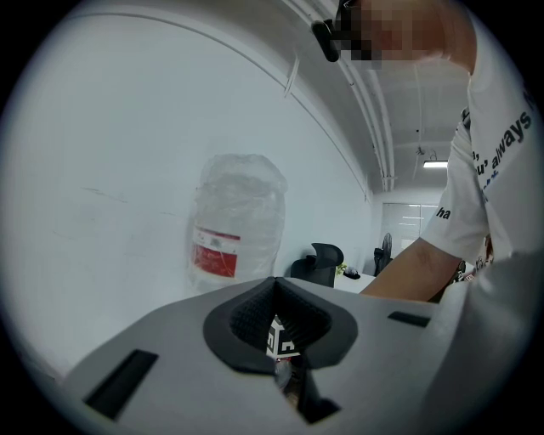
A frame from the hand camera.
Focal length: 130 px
> Is the surface at <260, 263> nearer to the point the photo was taken from than the surface at <327, 130>? Write 1 for yes and 0 for no.
1
> How far does the camera sit from the surface at <378, 186>? Reply in plain English.
The camera sees the surface at <378, 186> at a depth of 2965 millimetres.
> From the viewpoint of this shot, is the surface at <222, 272> under 100 millimetres away? Write 1 for yes and 0 for no.
0
> What's the z-distance of the surface at <308, 178> from the camera? Reply in plain English.
The distance between the lens and the surface at <308, 178> is 851 millimetres.
> From this vantage point, how far off is the surface at <229, 170>? Reply in plain English.
The surface at <229, 170> appears at a camera distance of 254 millimetres.
> Depth estimate for the surface at <343, 239>, please. Reply in plain English.
Seen from the camera, the surface at <343, 239> lies at a depth of 1419 millimetres.
> Roughly how far is the surface at <343, 239> from the surface at <327, 130> in the actual scene? Reply in plain English.
The real-world distance between the surface at <343, 239> and the surface at <327, 130> is approximately 1207 millimetres.
